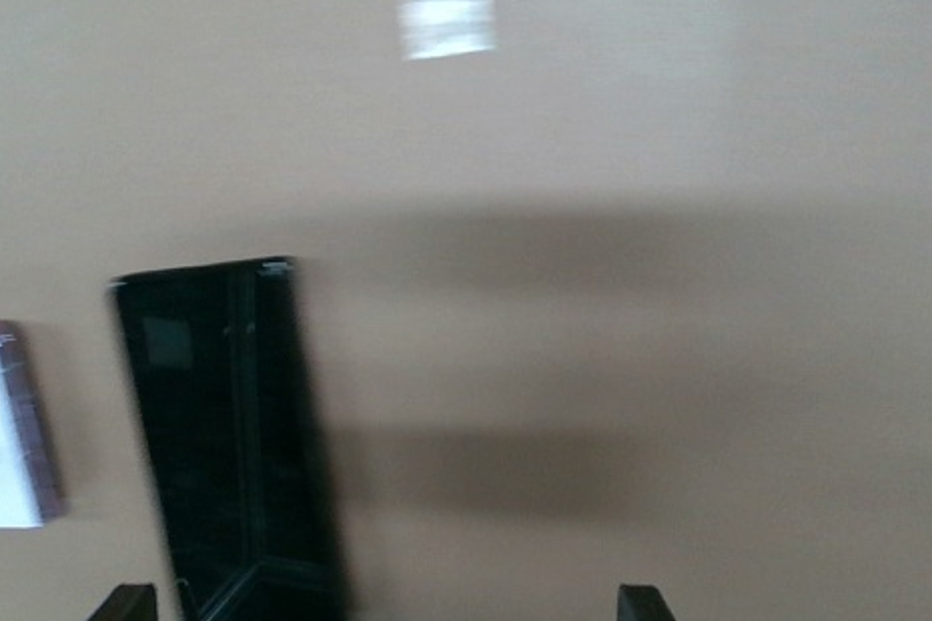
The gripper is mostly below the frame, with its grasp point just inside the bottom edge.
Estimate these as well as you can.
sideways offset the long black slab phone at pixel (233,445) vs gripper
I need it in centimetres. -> 6.7 cm left
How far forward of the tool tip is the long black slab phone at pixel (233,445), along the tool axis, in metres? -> ~0.130 m
